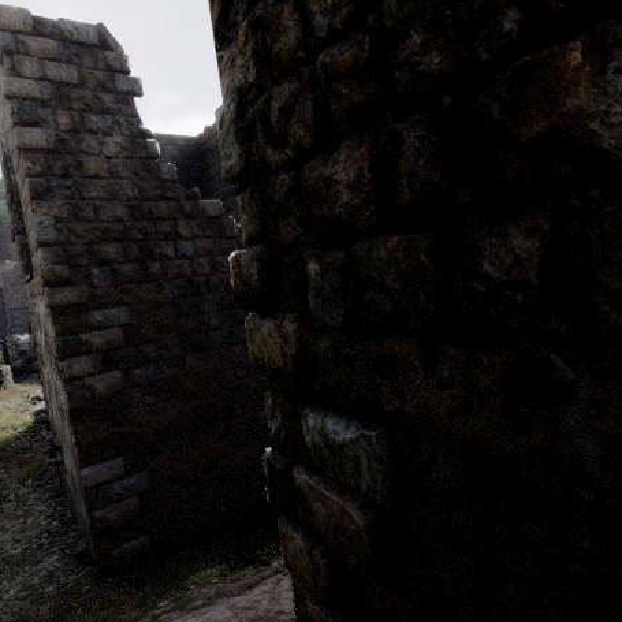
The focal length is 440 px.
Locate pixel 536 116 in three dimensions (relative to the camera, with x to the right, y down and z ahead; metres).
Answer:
(0.62, -0.54, 1.14)

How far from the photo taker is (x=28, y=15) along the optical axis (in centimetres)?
812

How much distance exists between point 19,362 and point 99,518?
18.1 meters

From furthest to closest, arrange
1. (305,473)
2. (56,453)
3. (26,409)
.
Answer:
(26,409) → (56,453) → (305,473)

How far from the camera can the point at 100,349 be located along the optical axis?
8.80 m

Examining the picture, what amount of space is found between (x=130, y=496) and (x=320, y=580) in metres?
7.84

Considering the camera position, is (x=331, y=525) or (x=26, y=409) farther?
(x=26, y=409)

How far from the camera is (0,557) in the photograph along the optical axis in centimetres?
1003

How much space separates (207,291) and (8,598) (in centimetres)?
656

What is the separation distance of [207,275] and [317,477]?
26.6ft

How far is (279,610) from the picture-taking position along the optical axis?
24.0 ft

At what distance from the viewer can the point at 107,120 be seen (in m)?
8.89

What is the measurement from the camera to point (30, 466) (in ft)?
46.0

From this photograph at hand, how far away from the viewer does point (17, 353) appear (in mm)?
26030

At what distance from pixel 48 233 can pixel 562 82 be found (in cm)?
905

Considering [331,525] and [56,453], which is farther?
[56,453]

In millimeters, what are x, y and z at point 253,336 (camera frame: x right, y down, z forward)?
(-347, 160, 2792)

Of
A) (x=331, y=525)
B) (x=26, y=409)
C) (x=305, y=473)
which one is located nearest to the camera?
(x=331, y=525)

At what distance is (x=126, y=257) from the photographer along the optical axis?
910 centimetres

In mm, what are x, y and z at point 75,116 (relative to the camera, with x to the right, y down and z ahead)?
(-4350, -3645, 8600)

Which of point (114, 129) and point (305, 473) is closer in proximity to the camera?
point (305, 473)

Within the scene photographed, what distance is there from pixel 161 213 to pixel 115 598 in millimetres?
7166

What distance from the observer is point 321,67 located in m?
1.87
